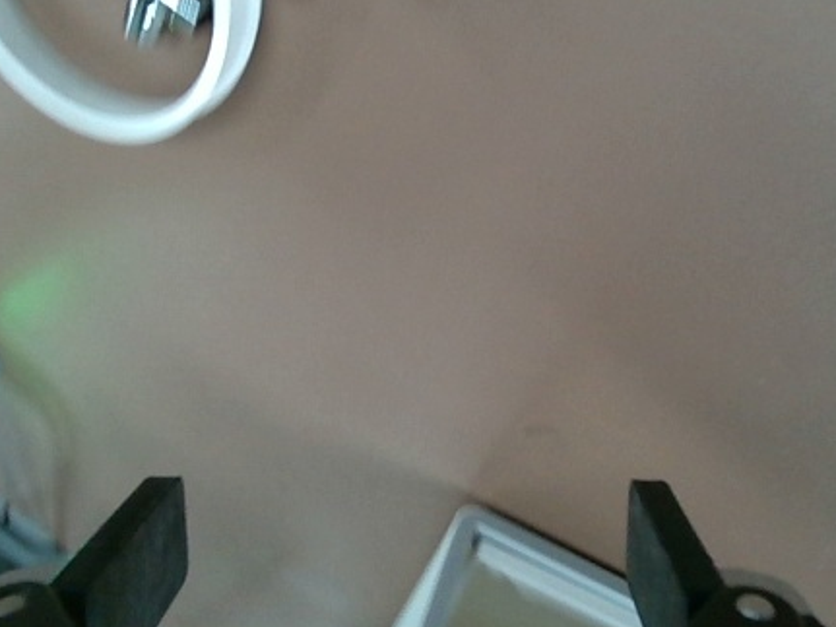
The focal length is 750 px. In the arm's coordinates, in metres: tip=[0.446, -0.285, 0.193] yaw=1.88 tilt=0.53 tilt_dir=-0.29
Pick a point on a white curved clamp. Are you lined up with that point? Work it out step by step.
White curved clamp: pixel (119, 117)
Where the gripper would land: (570, 162)
Gap right in the image ≈ -0.224 m
Gap up in the image ≈ 0.006 m
Image right, in the arm's axes = (cos(yaw), sin(yaw)) = (cos(1.88), sin(1.88)) = (-0.304, 0.953)
Image up, in the arm's axes = (-sin(yaw), cos(yaw)) = (-0.953, -0.304)
Move = gap right · image right + gap up · image up = -0.224 · (-0.304, 0.953) + 0.006 · (-0.953, -0.304) = (0.062, -0.215) m
New position = tip + move = (0.446, -0.285) + (0.062, -0.215) = (0.508, -0.500) m
Length of the move = √(0.062² + (-0.215)²) = 0.224 m
Lined up (within 0.02 m)? 0.224 ≥ 0.02, so no
